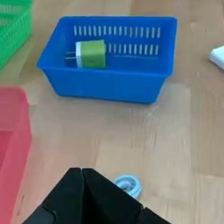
(1) What's the distance from my viewpoint to pixel [75, 96]? Reply in plain English.
Solution: That's 39.4 centimetres.
(2) Which of these is closer to the viewer: pixel [65, 18] or pixel [102, 158]? Reply in plain English.
Solution: Pixel [102, 158] is in front.
(3) At what distance from the camera does pixel [219, 217] appear? Reply in plain English.
Solution: Approximately 28.6 centimetres.
(4) What's the depth of pixel [11, 2] in this frame? Reply in plain English.
Solution: About 47.8 centimetres from the camera.
(5) Which sits in front relative to the camera, pixel [186, 195] or pixel [10, 57]? Reply in plain English.
Solution: Pixel [186, 195] is in front.
(6) Next, the distance between pixel [102, 158] and pixel [75, 96]. Reply in plain English.
Solution: Straight line: 10.4 centimetres.
